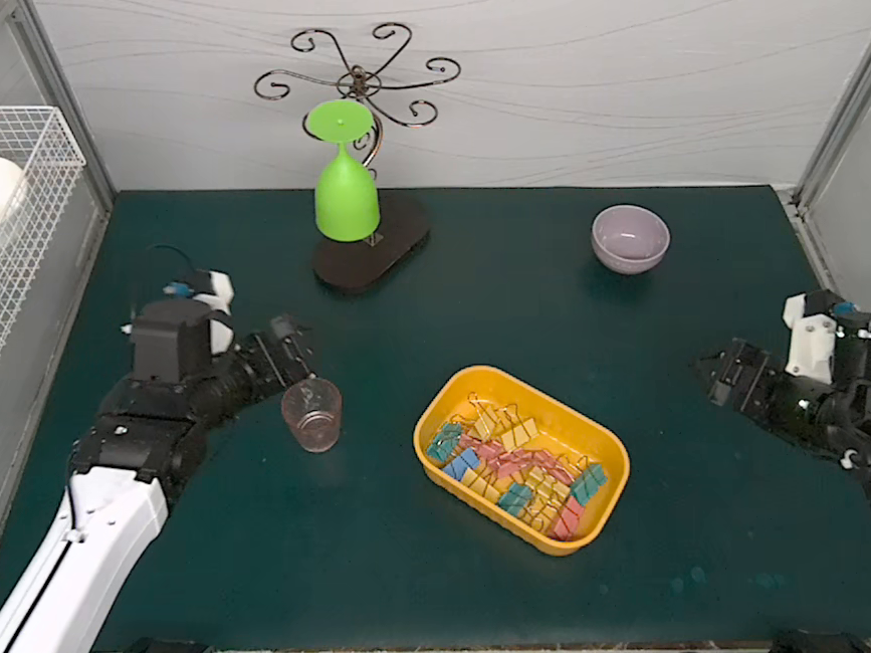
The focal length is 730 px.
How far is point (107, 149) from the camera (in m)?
1.18
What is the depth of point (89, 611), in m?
0.47
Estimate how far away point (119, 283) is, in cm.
113.0
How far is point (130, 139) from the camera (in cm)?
117.3
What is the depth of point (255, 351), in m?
0.71
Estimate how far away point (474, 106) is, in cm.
114.5
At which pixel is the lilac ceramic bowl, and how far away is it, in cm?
(627, 237), 114.5 cm
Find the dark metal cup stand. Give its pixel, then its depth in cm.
(405, 227), 118.3 cm
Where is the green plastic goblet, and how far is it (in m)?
(348, 191), 0.914 m
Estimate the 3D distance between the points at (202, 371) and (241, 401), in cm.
7.6
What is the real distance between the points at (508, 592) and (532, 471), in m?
0.14
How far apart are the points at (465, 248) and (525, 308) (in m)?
0.13
